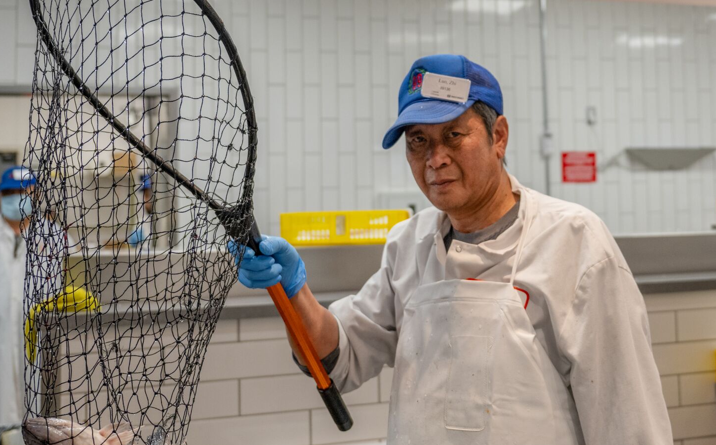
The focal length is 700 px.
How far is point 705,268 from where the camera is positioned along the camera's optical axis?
8.83 feet

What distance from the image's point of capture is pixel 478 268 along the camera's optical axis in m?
1.42

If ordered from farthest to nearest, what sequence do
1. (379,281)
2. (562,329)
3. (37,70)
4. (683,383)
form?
(683,383) → (379,281) → (562,329) → (37,70)

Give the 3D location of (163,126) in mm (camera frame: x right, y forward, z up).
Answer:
(-1148, 4085, 564)

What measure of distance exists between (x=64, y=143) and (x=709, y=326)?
2.20 m

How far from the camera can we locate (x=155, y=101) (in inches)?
169

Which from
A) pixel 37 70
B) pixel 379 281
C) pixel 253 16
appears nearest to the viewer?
pixel 37 70

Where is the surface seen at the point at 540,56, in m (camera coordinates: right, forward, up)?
(1.27, 4.97, 1.16)

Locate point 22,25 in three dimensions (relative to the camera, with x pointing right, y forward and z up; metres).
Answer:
(-2.01, 4.10, 1.18)

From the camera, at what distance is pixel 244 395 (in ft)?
6.70

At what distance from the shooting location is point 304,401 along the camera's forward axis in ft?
6.86

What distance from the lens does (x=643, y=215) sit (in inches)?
202

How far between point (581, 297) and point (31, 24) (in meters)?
3.92

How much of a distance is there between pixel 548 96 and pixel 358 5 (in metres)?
1.48

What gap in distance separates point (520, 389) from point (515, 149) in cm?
371

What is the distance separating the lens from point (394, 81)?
4.69 metres

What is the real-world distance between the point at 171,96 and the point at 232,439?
9.40ft

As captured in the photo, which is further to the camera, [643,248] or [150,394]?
[643,248]

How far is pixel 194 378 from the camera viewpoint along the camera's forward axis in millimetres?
1912

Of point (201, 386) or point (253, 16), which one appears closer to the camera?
point (201, 386)

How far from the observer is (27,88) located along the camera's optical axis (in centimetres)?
412

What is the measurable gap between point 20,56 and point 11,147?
55 centimetres
